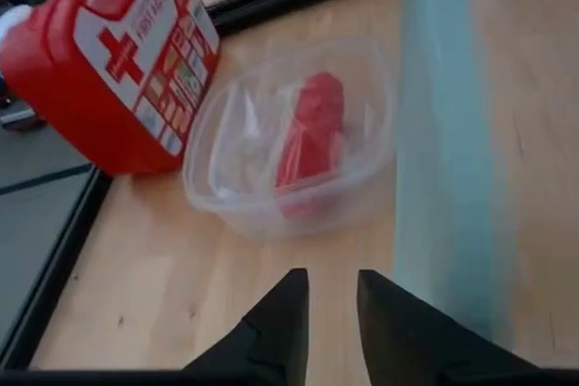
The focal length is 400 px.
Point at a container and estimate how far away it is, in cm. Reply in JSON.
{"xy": [290, 152], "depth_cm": 29.1}
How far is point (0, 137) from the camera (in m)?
2.858
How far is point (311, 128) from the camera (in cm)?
29.8
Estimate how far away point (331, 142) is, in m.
0.296
